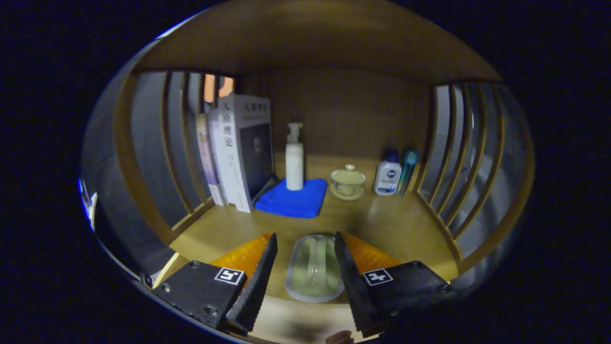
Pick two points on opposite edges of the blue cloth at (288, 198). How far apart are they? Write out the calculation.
True size ≈ 14.2 cm
Edge pixels: (260, 198), (323, 198)
Size in pixels = 323 - 260 = 63 px
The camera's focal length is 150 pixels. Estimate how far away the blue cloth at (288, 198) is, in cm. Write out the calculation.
Depth = focal length * true size / size in pixels = 150 * 14.2 / 63 = 33.8 cm
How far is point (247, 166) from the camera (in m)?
0.290
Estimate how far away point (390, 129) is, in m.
0.332
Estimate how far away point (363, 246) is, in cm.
11.0
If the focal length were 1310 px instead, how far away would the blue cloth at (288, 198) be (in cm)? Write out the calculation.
Depth = focal length * true size / size in pixels = 1310 * 14.2 / 63 = 295.3 cm
